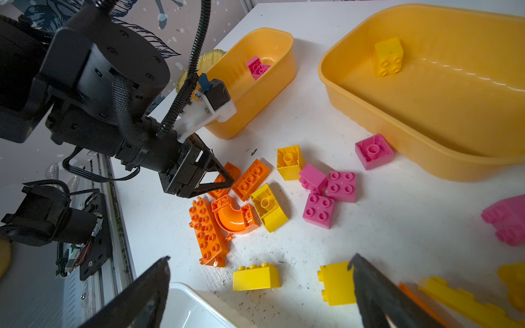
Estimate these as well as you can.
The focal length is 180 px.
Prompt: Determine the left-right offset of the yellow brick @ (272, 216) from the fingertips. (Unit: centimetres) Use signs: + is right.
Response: 1.7

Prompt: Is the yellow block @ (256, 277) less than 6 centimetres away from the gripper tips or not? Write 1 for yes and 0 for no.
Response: 0

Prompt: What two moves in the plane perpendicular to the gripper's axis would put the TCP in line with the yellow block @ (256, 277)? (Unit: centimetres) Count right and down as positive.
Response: -0.5, 11.8

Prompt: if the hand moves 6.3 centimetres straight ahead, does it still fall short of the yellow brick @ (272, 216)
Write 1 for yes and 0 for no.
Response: 1

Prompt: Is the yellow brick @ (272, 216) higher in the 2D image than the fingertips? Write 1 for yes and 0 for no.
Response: 1

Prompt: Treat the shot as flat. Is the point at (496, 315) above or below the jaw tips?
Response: below

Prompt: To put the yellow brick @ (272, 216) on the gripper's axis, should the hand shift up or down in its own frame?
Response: down

